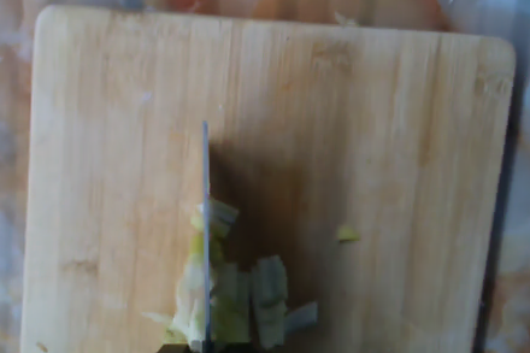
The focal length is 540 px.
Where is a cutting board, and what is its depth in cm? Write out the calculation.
Pixel: (354, 112)
Opposite edges: (29, 198), (488, 232)
Span in pixels = sqrt((488 - 29)^2 + (232 - 198)^2) = 460 px
Actual span: about 23.3 cm
Depth = focal length * actual span / span in pixels = 540 * 23.3 / 460 = 27.4 cm
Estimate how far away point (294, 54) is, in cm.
26.6
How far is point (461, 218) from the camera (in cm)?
27.5
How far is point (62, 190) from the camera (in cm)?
27.8
